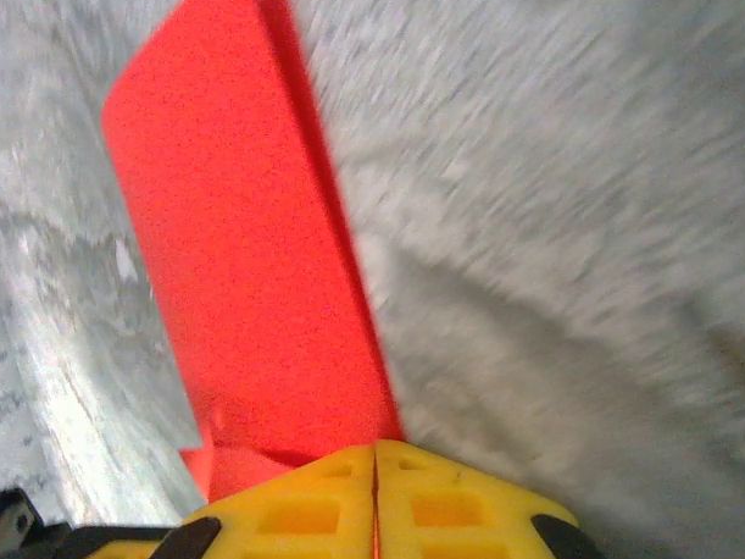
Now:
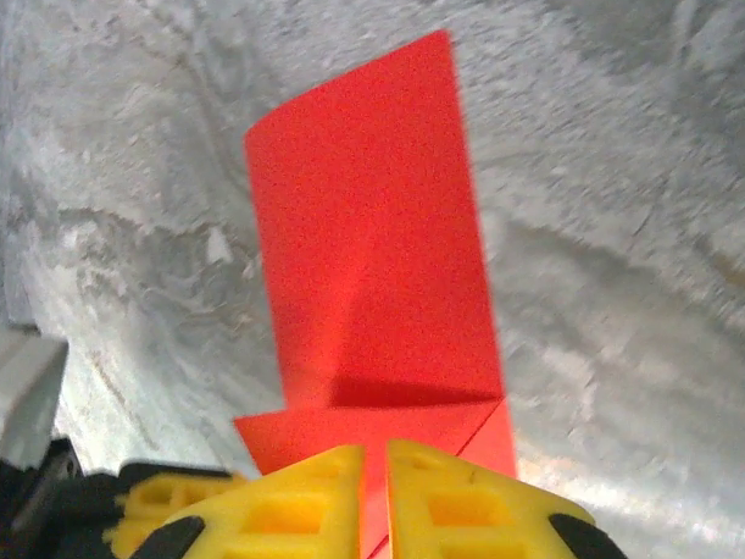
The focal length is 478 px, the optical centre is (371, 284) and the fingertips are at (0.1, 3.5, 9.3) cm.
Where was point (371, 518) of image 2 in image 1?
out of view
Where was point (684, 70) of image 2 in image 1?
out of view
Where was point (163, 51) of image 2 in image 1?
[41, 26]
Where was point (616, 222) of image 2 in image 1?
[545, 259]
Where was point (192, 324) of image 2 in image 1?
[121, 346]
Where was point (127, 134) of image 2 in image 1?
[36, 129]
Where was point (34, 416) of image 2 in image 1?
out of view
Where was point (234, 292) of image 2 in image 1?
[146, 316]
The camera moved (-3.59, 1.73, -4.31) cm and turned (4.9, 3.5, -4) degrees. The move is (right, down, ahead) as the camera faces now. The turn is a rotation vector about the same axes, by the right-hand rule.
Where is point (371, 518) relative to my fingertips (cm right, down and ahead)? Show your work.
Same point in image 1: out of view, so can't triangulate
Estimated depth ≈ 17.0 cm
Right of the camera = (x - centre x) × depth / focal length = (371 - 371) × 17.0 / 478 = 0.0 cm
Down from the camera = (y - centre y) × depth / focal length = (518 - 284) × 17.0 / 478 = 8.3 cm
Offset = (right, down, depth) - fingertips = (0.0, 8.3, 17.0) - (0.1, 3.5, 9.3) = (-0.1, 4.8, 7.7) cm
Would closing now pinch that exact spot? no
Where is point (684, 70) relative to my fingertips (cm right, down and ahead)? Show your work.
Same point in image 1: out of view, so can't triangulate
Estimated depth ≈ 9.4 cm
Right of the camera = (x - centre x) × depth / focal length = (684 - 371) × 9.4 / 478 = 6.2 cm
Down from the camera = (y - centre y) × depth / focal length = (70 - 284) × 9.4 / 478 = -4.2 cm
Offset = (right, down, depth) - fingertips = (6.2, -4.2, 9.4) - (0.1, 3.5, 9.3) = (6.1, -7.7, 0.1) cm
Would closing now pinch that exact spot? no
